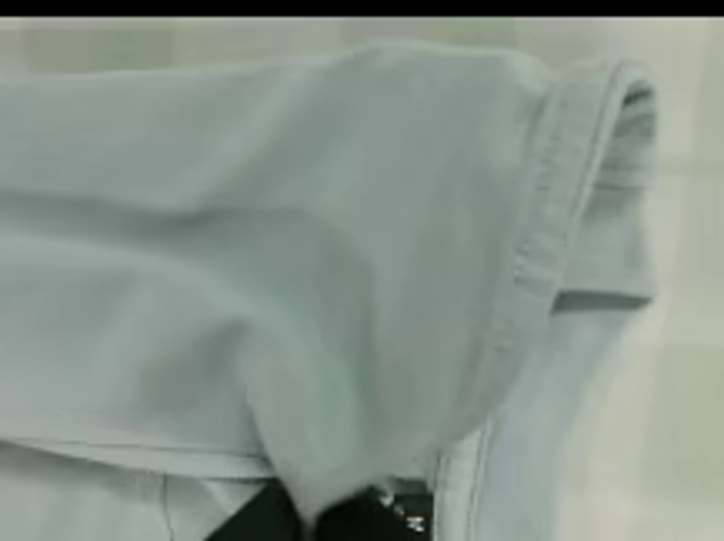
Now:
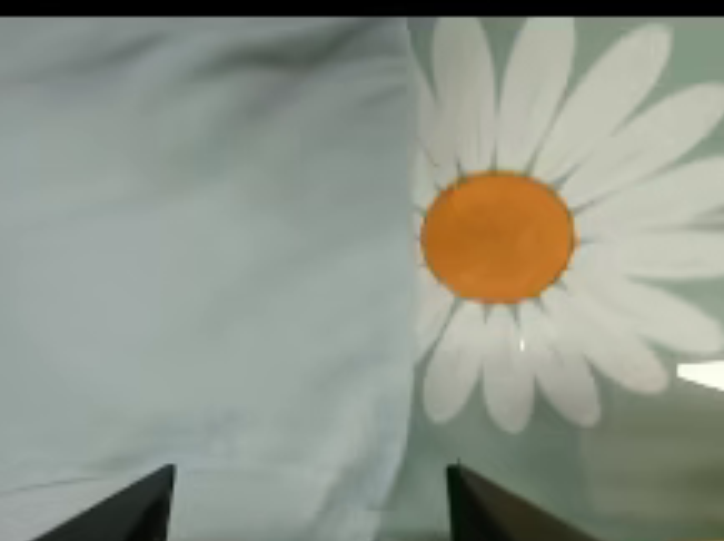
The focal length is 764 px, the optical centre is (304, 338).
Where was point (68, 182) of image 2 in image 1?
out of view
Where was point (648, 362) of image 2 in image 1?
out of view
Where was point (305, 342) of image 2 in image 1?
out of view
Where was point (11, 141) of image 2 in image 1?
out of view
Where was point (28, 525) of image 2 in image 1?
out of view
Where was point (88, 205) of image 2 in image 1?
out of view
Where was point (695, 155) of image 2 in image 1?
out of view
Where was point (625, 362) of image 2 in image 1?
out of view
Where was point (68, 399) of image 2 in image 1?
out of view
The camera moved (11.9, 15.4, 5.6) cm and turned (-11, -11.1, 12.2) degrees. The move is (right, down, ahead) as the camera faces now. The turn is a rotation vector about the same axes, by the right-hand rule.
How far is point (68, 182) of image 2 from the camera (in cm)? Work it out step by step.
Match in image 1: out of view, so can't triangulate
Depth ~ 23.9 cm
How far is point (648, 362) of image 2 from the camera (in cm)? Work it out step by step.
Match in image 1: out of view, so can't triangulate
Depth ~ 19.9 cm
